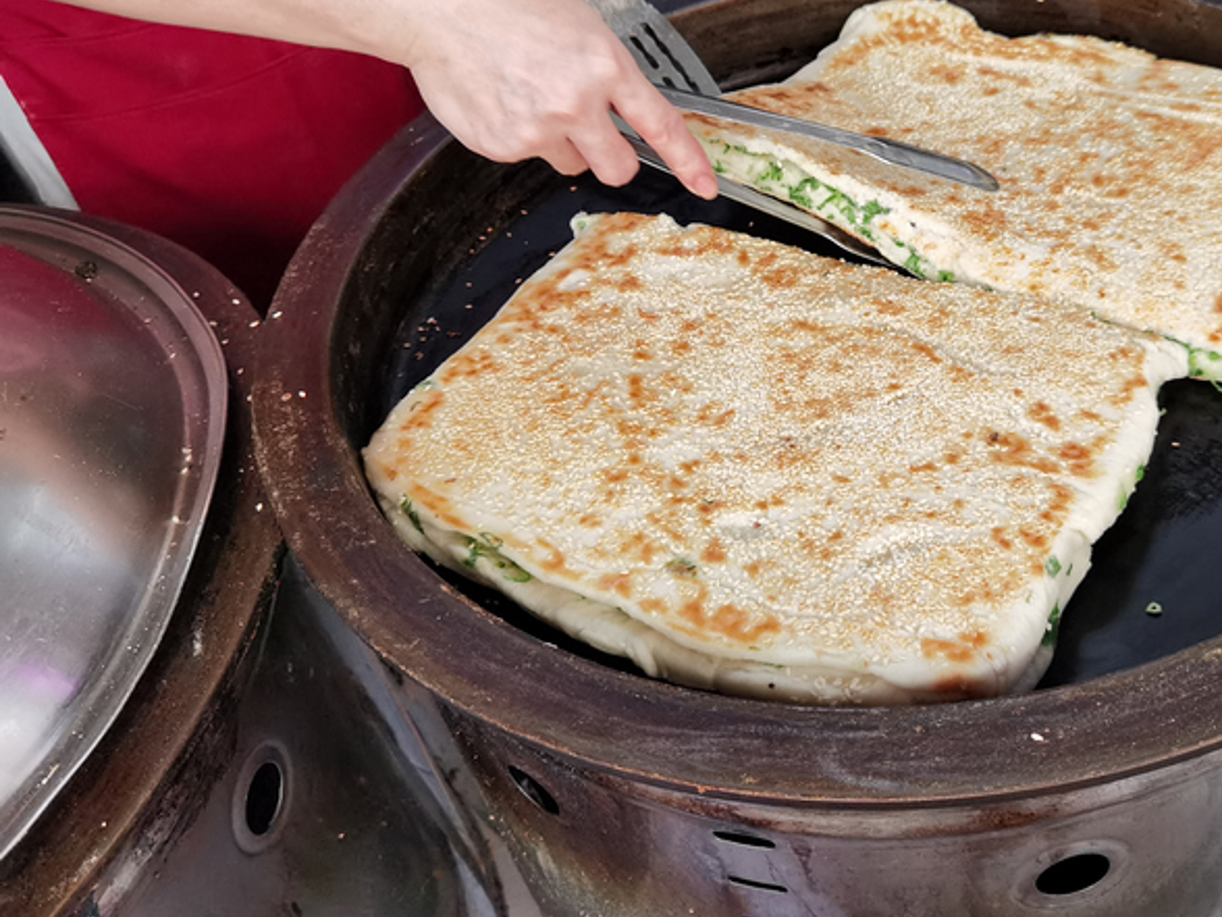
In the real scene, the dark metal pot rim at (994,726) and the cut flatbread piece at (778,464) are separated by 21.7 centimeters, point to point.
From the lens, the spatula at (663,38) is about 110.3 centimeters away.
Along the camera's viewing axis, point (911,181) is 108.5 centimeters out.
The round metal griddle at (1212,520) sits 91.8 centimeters from the camera.
